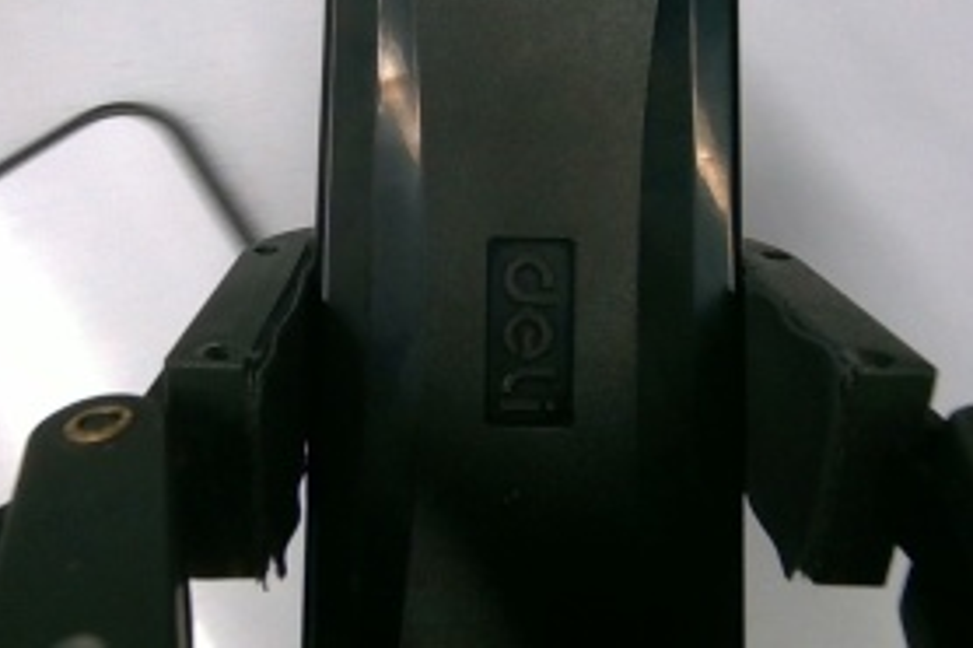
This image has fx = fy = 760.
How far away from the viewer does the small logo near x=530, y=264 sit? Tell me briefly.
Its depth is about 3.0 inches.
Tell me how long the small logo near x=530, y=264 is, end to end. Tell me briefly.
Looks like 0.7 inches.
